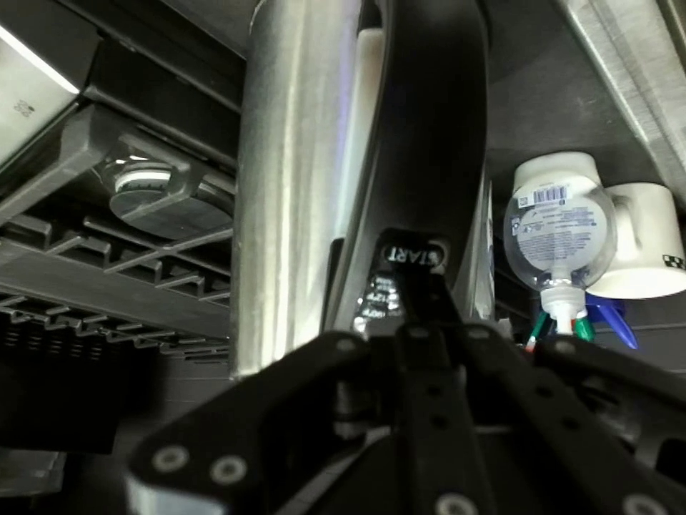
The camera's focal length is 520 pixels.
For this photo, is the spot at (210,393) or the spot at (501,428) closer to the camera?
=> spot at (501,428)
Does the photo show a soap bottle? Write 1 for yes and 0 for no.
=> 1
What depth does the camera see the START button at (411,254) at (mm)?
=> 173
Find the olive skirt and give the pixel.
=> no olive skirt in this image
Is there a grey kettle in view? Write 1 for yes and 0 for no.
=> 1
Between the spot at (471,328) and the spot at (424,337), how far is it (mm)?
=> 13
